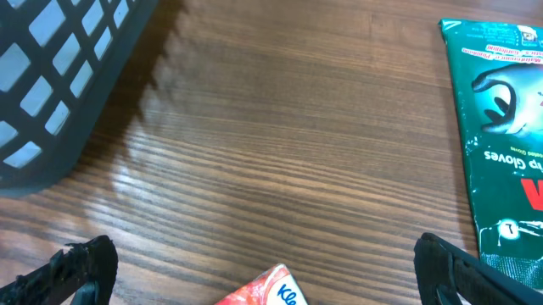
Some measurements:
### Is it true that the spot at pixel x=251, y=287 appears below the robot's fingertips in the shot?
yes

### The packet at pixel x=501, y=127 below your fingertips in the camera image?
no

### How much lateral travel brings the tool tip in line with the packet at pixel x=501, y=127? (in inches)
8.5 inches right

